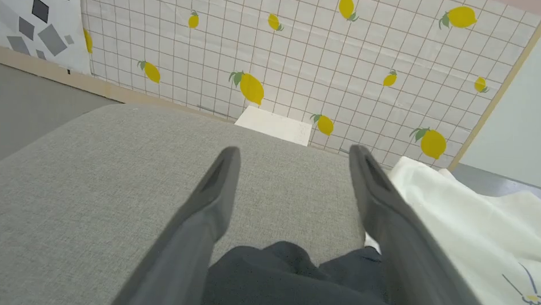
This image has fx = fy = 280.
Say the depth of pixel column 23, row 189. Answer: The depth is 25.6 centimetres.
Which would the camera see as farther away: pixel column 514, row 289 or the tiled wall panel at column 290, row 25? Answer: The farther one is the tiled wall panel at column 290, row 25.
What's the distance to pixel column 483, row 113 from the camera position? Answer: 76.9 centimetres from the camera.
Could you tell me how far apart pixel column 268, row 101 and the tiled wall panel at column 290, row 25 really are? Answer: Around 24.7 centimetres, point to point.
